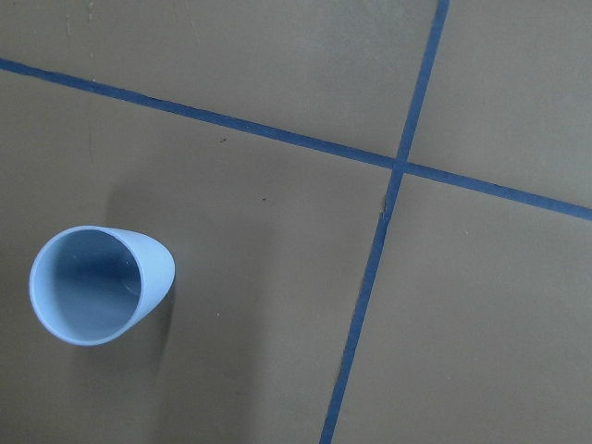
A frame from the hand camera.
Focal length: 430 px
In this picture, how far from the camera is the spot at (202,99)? 384 millimeters
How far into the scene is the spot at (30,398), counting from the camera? 386 millimeters
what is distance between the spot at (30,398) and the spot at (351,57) 422 millimeters
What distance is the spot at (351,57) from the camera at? 381 millimeters
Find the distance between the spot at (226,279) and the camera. 382 millimeters
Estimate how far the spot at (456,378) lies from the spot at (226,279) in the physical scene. 221 millimeters
